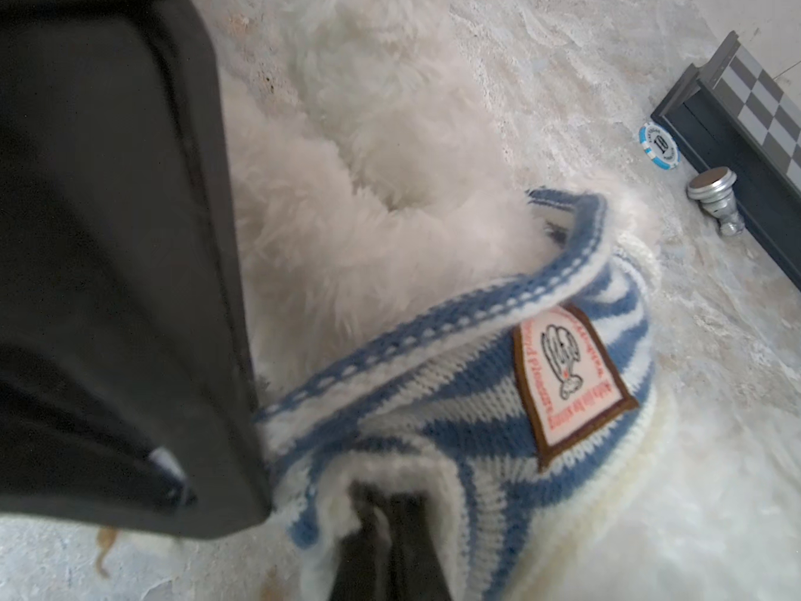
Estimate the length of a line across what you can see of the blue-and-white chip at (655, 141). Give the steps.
Physical size ~ 4.0 cm
Edge pixels: (643, 125), (675, 167)
Apparent size = sqrt((675 - 643)**2 + (167 - 125)**2) = 53 px
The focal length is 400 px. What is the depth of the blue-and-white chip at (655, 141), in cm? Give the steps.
Distance = focal length * physical size / apparent size = 400 * 4.0 / 53 = 30.2 cm
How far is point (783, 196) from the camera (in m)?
0.31
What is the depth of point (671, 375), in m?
0.24
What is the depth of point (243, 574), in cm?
13.6
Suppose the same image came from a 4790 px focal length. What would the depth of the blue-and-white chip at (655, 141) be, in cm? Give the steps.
Distance = focal length * physical size / apparent size = 4790 * 4.0 / 53 = 361.5 cm
